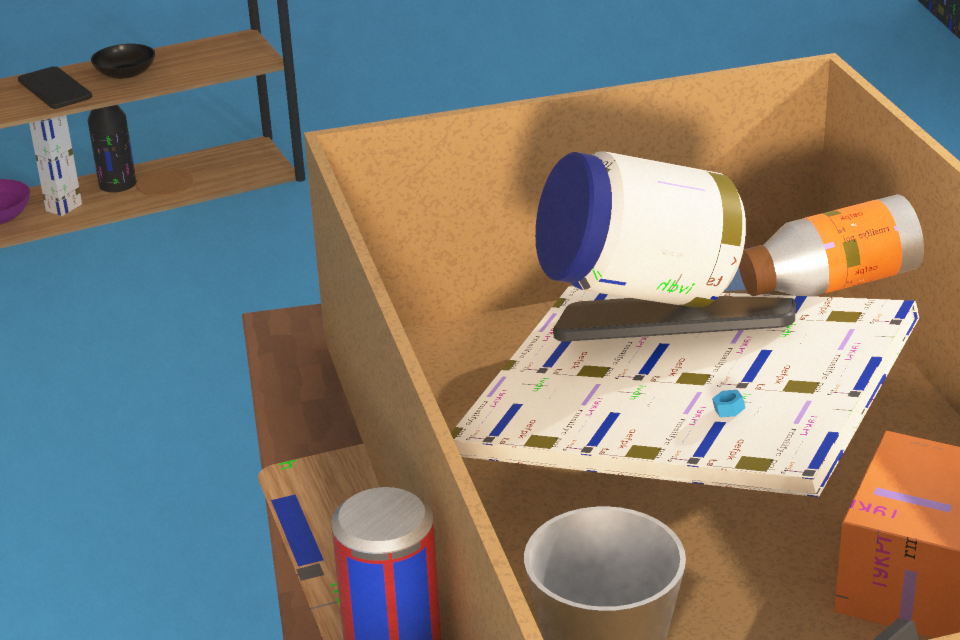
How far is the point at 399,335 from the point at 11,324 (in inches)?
67.19

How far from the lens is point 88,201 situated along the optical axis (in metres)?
2.87

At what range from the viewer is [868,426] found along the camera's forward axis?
117.5 centimetres

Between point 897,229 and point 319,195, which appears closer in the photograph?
point 897,229

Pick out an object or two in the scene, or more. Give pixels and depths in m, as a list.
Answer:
- phone [671, 317]: 1.084 m
- jar [640, 228]: 1.032 m

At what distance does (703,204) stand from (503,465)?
228 millimetres

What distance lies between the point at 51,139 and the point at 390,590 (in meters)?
2.02

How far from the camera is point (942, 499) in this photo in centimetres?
99.7

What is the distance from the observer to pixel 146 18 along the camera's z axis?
11.688 ft

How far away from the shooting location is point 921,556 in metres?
0.97

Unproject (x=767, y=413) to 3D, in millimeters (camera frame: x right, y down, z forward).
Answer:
(165, 54, 1002)

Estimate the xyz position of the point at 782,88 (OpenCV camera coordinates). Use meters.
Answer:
(0.223, -0.171, 1.286)

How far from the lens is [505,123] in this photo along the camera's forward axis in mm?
1240

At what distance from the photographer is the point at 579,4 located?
3.54m

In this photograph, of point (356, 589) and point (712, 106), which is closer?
point (356, 589)

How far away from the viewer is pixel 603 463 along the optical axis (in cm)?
102.3

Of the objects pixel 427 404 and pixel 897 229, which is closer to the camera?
pixel 427 404

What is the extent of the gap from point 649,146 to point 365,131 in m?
0.21
